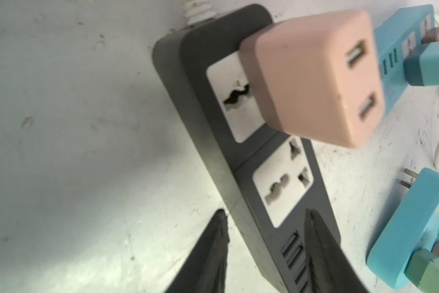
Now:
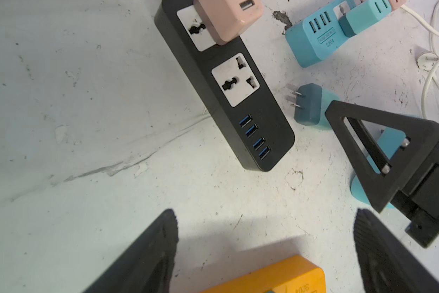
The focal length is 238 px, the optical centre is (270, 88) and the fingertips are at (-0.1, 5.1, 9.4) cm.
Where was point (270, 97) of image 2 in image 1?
[323, 194]
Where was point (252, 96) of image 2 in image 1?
[302, 200]
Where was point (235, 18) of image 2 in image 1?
[346, 140]
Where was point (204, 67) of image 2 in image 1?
[242, 171]
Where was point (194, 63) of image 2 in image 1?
[225, 165]
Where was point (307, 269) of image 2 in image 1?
out of view
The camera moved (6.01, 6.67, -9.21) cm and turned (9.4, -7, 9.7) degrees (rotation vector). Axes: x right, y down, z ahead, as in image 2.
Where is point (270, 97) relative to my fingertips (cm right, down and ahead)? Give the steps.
Same point in image 1: (323, 194)
Lens distortion: small
Corrected for the turn = (323, 194) rotated by (-9.4, 7, -9.7) degrees = (384, 236)
Parallax in y = 236 - 97 = 139 px
Pixels from centre = 236 - 88 = 148 px
Depth = (focal length × move down - pixels from centre × move ahead) / parallax = (238 × 6.67 - 148 × (-9.21)) / 139 = (1587.46 - (-1363.08)) / 139 = 2950.54 / 139 = 21.2 cm
Right of the camera = (x - centre x) × depth / focal length = (270 - 270) × 21.2 / 238 = 0.0 cm
Down from the camera = (y - centre y) × depth / focal length = (97 - 88) × 21.2 / 238 = 0.8 cm
Offset = (right, down, depth) - fingertips = (0.0, 0.8, 21.2) - (-0.1, 5.1, 9.4) = (0.1, -4.3, 11.8) cm
Is that point where the fingertips would close? no
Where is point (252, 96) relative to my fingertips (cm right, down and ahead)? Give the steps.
Same point in image 1: (302, 200)
Lens distortion: small
Corrected for the turn = (302, 200) rotated by (-9.4, 7, -9.7) degrees = (362, 246)
Parallax in y = 246 - 96 = 150 px
Pixels from centre = 246 - 88 = 158 px
Depth = (focal length × move down - pixels from centre × move ahead) / parallax = (238 × 6.67 - 158 × (-9.21)) / 150 = (1587.46 - (-1455.18)) / 150 = 3042.64 / 150 = 20.3 cm
Right of the camera = (x - centre x) × depth / focal length = (252 - 270) × 20.3 / 238 = -1.5 cm
Down from the camera = (y - centre y) × depth / focal length = (96 - 88) × 20.3 / 238 = 0.7 cm
Offset = (right, down, depth) - fingertips = (-1.5, 0.7, 20.3) - (-0.1, 5.1, 9.4) = (-1.4, -4.4, 10.9) cm
Is that point where the fingertips would close? no
